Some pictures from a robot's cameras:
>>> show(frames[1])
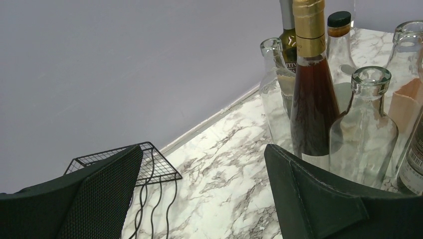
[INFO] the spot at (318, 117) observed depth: 0.29 metres.
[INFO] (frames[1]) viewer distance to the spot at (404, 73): 0.24 metres.
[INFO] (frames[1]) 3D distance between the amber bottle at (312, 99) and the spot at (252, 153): 0.25 metres.
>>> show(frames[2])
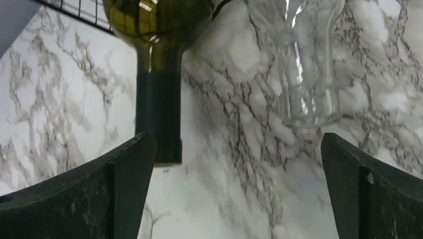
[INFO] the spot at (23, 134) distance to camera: 0.37 metres.
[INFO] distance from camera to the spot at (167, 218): 0.25 metres.
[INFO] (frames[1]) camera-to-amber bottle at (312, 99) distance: 0.27 metres.
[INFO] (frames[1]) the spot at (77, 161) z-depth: 0.48 metres.
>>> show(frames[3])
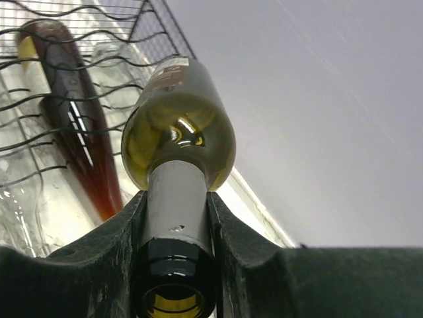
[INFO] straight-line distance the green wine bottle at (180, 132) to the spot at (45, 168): 0.27 metres.
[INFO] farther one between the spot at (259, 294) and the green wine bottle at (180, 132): The green wine bottle at (180, 132).
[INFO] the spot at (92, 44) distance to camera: 0.47 metres.
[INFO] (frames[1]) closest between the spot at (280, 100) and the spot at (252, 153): The spot at (280, 100).
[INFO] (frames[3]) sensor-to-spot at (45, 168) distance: 0.34 metres.
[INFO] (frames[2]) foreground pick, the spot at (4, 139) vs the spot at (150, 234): The spot at (150, 234).
